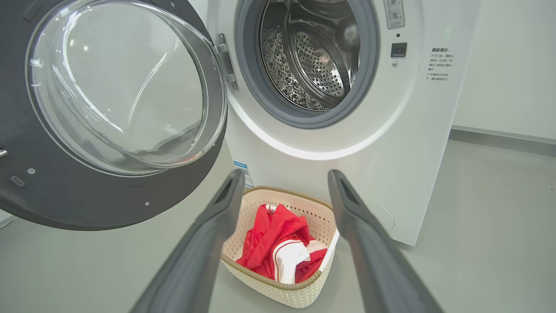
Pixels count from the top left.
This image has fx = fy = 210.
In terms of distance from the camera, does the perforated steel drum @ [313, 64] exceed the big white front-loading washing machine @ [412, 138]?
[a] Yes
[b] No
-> a
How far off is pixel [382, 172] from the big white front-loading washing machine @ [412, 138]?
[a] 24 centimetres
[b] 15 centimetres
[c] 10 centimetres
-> c
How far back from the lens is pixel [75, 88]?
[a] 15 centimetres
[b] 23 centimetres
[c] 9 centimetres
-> b
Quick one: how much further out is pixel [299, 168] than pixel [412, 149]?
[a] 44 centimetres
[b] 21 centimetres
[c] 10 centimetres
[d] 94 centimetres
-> b
